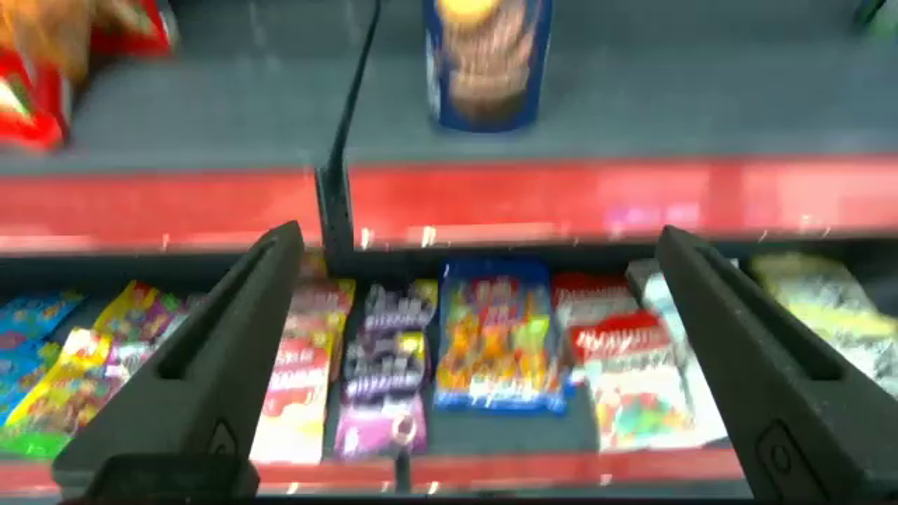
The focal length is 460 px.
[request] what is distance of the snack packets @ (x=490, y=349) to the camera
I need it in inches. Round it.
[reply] ~23 in
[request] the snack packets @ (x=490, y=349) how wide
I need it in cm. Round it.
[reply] ~16 cm
